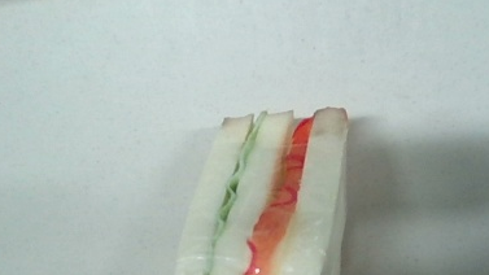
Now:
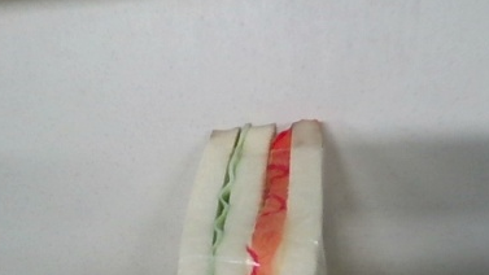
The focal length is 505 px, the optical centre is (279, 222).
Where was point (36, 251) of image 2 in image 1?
[46, 240]
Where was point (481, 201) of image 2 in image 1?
[484, 164]
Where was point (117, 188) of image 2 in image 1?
[124, 172]
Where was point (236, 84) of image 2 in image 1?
[238, 61]
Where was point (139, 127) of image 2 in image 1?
[143, 110]
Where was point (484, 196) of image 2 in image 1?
[487, 159]
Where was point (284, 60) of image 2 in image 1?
[284, 34]
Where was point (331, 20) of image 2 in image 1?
out of view
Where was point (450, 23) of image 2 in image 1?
out of view
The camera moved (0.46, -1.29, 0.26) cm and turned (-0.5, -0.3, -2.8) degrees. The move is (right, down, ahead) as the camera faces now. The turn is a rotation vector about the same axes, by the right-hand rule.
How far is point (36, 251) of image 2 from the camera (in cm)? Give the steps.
In image 1: (46, 240)
Lens distortion: small
Without the rotation = (46, 240) rotated by (0.5, 0.3, 2.8) degrees = (49, 224)
Parallax in y = 224 − 251 = -27 px
Pixels from centre = 224 − 222 = 2 px
Depth = (focal length × move down − pixels from centre × move ahead) / parallax = (505 × (-1.29) − 2 × 0.26) / (-27) = (-651.45 − 0.52) / (-27) = -651.97 / (-27) = 24.1 cm
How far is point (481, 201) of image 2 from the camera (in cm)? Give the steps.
In image 1: (484, 164)
Lens distortion: small
Without the rotation = (484, 164) rotated by (0.5, 0.3, 2.8) degrees = (490, 170)
Parallax in y = 170 − 201 = -31 px
Pixels from centre = 170 − 222 = -52 px
Depth = (focal length × move down − pixels from centre × move ahead) / parallax = (505 × (-1.29) − (-52) × 0.26) / (-31) = (-651.45 − (-13.52)) / (-31) = -637.93 / (-31) = 20.6 cm
